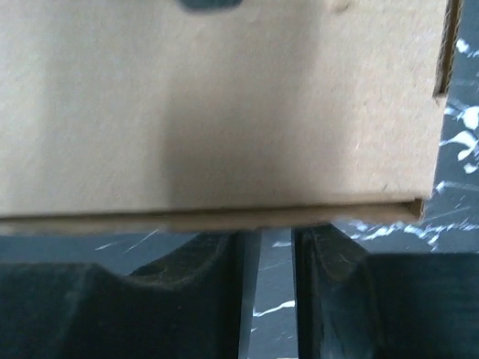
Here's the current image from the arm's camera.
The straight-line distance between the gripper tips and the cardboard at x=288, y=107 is 6.7 centimeters.
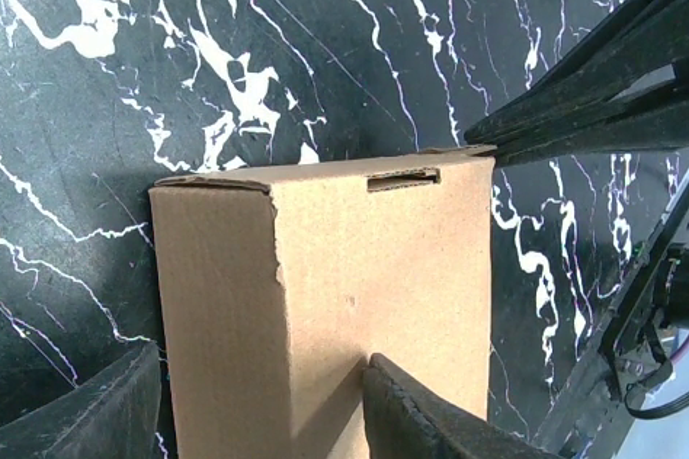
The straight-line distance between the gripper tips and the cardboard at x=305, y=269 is 3.5 centimeters.
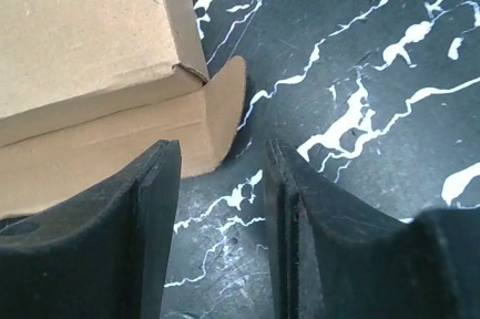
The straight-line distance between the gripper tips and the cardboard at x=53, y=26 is 10.3 centimeters.
